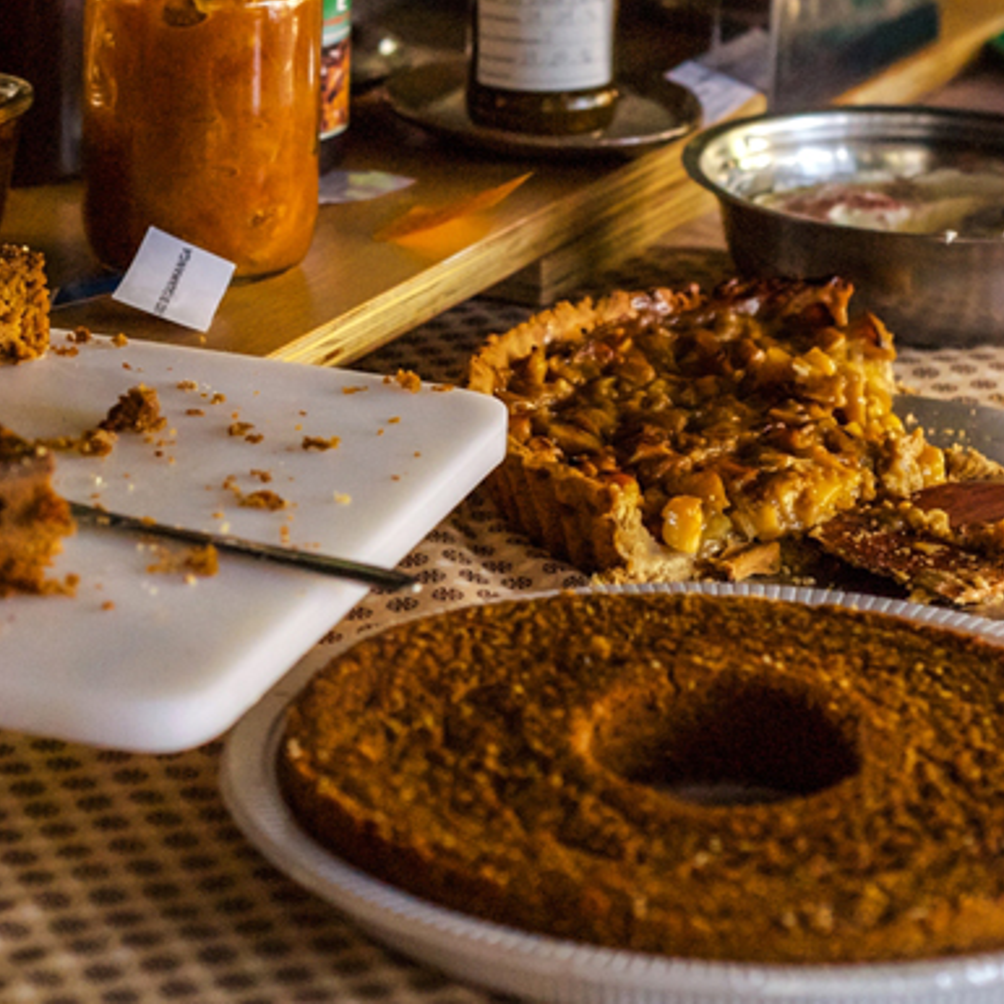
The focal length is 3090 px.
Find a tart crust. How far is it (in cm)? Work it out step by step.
Position in the image: (694, 426)
Edge pixels: (512, 442), (940, 452)
Apparent size = sqrt((940 - 512)^2 + (452 - 442)^2) = 428 px
True size ≈ 16.1 cm
Depth = focal length * true size / apparent size = 3090 * 16.1 / 428 = 116.2 cm
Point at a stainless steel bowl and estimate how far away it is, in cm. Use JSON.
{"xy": [924, 259], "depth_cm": 128.1}
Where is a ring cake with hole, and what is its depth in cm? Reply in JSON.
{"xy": [726, 781], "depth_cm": 97.3}
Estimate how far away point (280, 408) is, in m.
1.09
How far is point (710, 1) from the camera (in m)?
1.55
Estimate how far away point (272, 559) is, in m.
0.98
